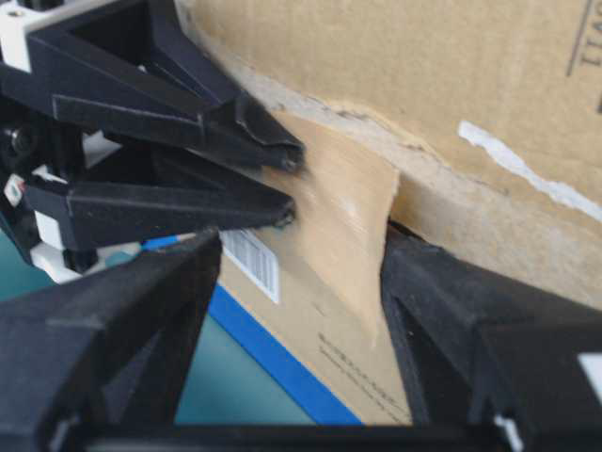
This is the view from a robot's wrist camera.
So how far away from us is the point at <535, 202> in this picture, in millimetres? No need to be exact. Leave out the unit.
100
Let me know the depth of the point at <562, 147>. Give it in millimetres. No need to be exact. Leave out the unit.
93
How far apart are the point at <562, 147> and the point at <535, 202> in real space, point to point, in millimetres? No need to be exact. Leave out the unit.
11
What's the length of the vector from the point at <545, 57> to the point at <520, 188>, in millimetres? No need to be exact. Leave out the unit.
23
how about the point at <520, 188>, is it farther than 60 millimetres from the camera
yep
